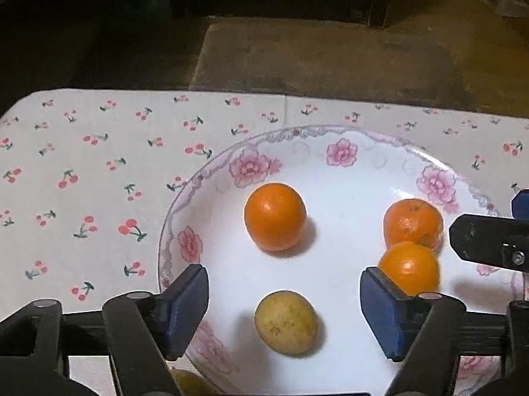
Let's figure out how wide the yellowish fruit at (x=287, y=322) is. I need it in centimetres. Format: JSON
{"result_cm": 2.8}
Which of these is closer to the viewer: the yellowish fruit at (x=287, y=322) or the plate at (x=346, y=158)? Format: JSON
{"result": "yellowish fruit"}
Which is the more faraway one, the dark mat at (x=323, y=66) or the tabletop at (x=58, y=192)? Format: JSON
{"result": "dark mat"}
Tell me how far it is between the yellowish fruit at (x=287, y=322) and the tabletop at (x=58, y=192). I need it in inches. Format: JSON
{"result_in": 6.9}
